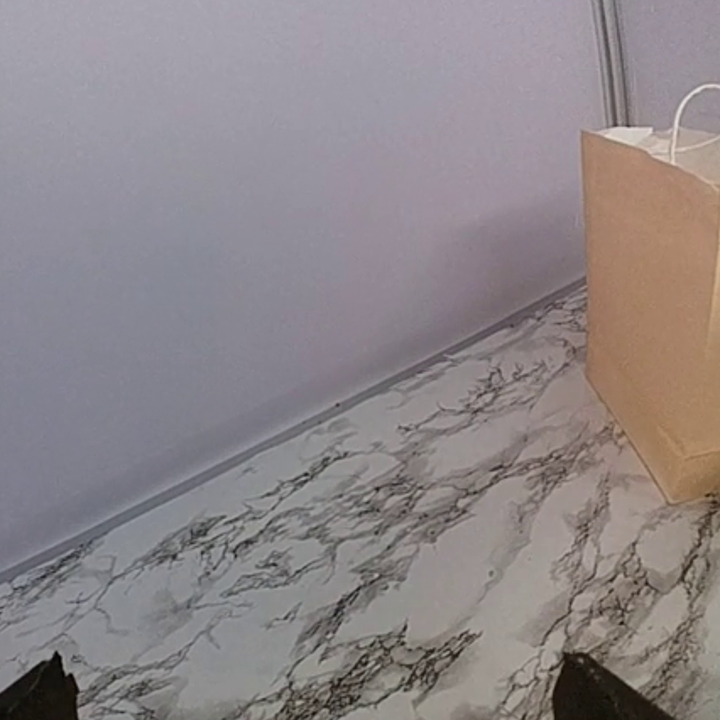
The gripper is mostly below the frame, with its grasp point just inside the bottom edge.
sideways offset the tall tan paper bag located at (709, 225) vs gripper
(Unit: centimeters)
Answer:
25.5 cm right
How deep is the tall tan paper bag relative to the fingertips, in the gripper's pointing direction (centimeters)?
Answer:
25.2 cm
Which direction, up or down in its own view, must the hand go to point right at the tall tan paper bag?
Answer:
up
